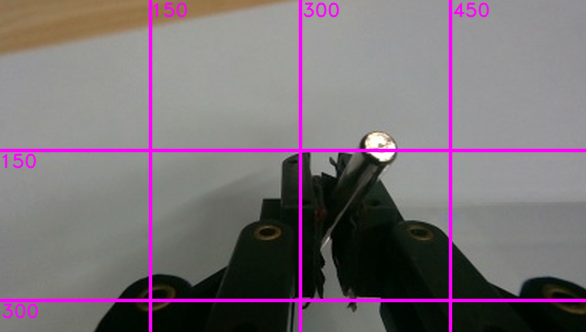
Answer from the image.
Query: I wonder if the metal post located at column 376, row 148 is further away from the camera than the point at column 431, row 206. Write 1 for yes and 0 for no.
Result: 0
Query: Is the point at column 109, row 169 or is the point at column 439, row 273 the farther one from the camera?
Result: The point at column 109, row 169
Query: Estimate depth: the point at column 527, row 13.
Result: 10.2 inches
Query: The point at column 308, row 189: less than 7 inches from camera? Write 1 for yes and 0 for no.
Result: 1
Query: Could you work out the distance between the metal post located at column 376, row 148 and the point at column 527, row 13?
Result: 11.1 inches
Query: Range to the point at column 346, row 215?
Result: 3.3 inches
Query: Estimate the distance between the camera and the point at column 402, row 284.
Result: 2.7 inches
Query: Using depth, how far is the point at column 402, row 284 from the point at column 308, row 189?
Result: 1.3 inches
